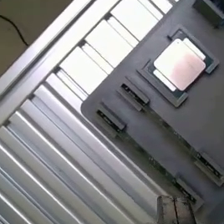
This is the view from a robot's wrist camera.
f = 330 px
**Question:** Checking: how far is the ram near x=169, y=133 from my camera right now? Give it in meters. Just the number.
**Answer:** 0.342

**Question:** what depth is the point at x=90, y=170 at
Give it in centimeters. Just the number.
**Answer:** 36.2

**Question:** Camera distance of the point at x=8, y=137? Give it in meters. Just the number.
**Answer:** 0.372

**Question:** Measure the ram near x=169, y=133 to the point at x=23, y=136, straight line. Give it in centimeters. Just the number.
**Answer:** 16.0

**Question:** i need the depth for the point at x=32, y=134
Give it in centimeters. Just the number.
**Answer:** 36.9

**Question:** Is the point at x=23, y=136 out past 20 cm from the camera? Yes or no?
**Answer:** Yes.

